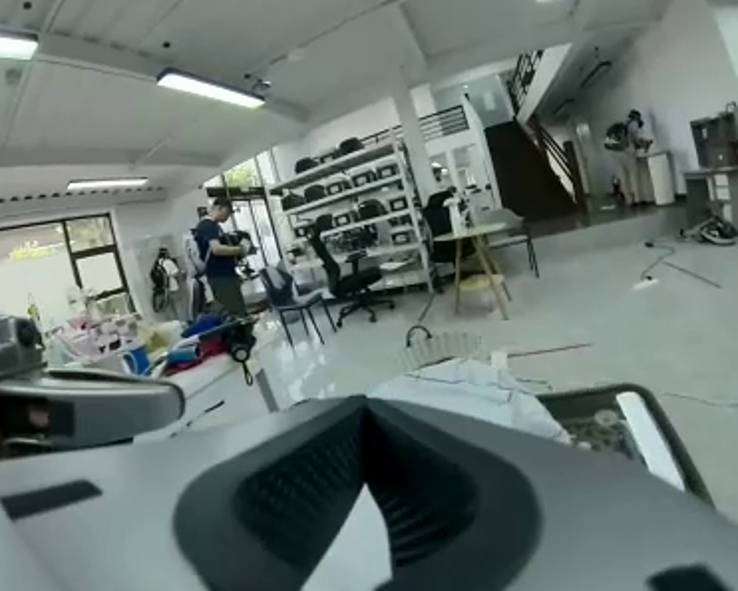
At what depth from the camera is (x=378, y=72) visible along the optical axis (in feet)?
11.037

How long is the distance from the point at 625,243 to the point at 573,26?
283.0 cm

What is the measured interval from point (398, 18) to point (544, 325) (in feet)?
9.428

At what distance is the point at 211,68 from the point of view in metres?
2.304

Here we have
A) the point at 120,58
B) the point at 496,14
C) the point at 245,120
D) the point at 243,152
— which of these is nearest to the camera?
the point at 120,58

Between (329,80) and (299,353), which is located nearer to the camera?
(299,353)

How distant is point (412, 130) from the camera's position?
3.632 metres

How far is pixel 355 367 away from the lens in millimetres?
2251

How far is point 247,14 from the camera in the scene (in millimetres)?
1737

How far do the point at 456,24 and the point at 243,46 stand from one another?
231.5 centimetres

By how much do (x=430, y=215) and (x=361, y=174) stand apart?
1046mm

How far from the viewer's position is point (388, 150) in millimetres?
3574

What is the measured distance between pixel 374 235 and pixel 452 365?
3947 mm

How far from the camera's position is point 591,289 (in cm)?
227.8

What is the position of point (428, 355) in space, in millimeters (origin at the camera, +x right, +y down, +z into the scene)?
(280, 285, 1411)

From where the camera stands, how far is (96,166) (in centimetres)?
301.7

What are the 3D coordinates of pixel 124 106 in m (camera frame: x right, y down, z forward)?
(-2.652, -1.958, 2.305)

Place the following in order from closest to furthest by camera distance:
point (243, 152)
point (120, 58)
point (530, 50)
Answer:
point (120, 58) < point (530, 50) < point (243, 152)

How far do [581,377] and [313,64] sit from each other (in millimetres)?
3788

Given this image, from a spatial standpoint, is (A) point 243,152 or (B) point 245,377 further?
(A) point 243,152

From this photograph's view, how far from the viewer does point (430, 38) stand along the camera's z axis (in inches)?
108.09

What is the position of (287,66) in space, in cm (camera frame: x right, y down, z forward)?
(-90.8, -250.3, 269.9)

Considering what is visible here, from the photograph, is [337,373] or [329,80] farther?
[329,80]
